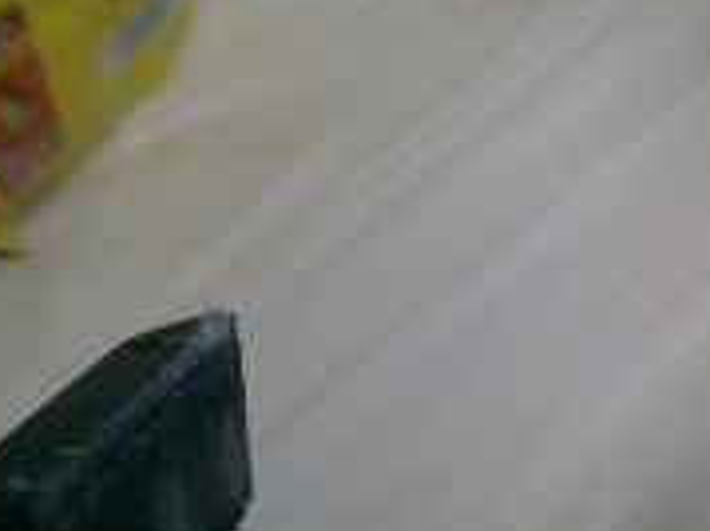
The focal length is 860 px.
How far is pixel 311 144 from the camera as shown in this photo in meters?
0.197

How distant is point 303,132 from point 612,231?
7.2 centimetres

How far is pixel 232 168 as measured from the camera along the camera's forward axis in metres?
0.194

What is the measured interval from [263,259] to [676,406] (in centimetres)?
8.6

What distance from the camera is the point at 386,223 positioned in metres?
0.183

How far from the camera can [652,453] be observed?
15.0 centimetres

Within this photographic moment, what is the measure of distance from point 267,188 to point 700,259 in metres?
0.093

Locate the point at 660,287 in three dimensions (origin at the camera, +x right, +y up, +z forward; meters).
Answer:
(0.063, -0.004, 0.170)

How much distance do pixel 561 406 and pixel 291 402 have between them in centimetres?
4.9

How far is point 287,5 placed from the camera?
0.737 feet

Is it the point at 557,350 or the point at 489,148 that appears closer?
the point at 557,350

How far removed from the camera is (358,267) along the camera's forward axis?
0.177 m

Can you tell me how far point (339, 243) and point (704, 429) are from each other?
82 millimetres

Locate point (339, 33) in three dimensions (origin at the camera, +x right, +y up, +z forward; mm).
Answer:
(-3, 57, 218)

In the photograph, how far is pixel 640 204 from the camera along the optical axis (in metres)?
0.183

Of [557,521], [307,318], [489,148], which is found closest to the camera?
[557,521]

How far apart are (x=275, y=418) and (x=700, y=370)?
81 millimetres

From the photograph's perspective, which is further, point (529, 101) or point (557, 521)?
point (529, 101)

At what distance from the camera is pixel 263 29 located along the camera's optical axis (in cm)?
21.9

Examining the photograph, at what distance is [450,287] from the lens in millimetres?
173

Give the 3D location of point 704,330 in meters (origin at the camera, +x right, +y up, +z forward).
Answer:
(0.070, -0.013, 0.164)

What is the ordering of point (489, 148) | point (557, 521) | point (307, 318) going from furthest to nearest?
point (489, 148) → point (307, 318) → point (557, 521)
